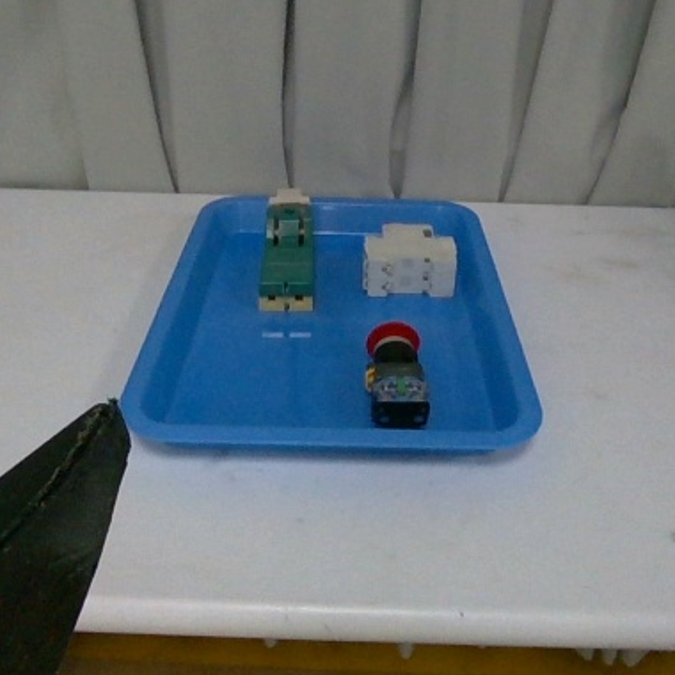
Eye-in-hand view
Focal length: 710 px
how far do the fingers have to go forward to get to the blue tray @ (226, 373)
about 13.0 inches
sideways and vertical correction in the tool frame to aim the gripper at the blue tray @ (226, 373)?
3.5 inches left, 10.2 inches down
